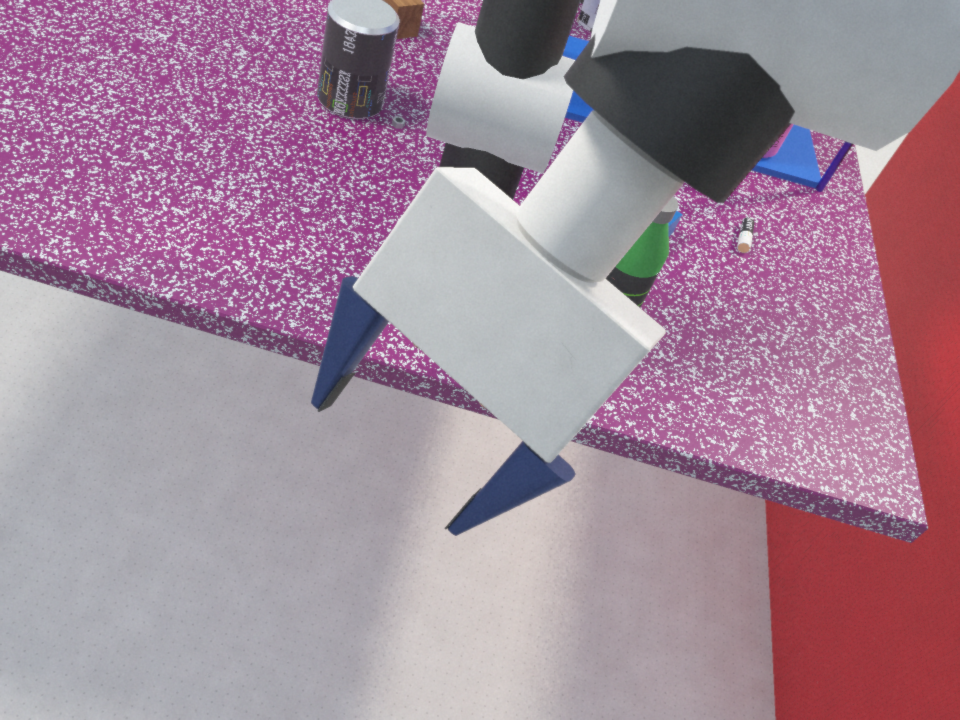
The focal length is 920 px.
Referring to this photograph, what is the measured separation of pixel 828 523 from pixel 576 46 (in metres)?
0.89

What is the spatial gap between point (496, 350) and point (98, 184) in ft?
2.11

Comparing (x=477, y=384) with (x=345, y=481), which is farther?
(x=345, y=481)

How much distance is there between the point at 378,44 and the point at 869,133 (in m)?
0.73

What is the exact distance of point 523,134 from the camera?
2.343 ft

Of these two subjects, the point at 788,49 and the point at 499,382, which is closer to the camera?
the point at 788,49

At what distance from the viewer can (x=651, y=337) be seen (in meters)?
0.33

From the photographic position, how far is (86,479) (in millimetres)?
1499

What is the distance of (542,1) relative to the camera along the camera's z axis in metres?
0.67

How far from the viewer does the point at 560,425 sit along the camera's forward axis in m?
0.33

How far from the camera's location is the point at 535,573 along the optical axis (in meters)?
1.59

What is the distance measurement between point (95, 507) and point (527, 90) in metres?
1.10

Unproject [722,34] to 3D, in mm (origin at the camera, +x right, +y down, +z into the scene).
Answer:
(72, -96, 273)

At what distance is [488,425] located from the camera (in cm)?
177.5

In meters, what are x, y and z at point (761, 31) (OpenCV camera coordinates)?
(0.082, -0.096, 0.269)

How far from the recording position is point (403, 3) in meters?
1.10

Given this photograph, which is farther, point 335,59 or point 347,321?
point 335,59
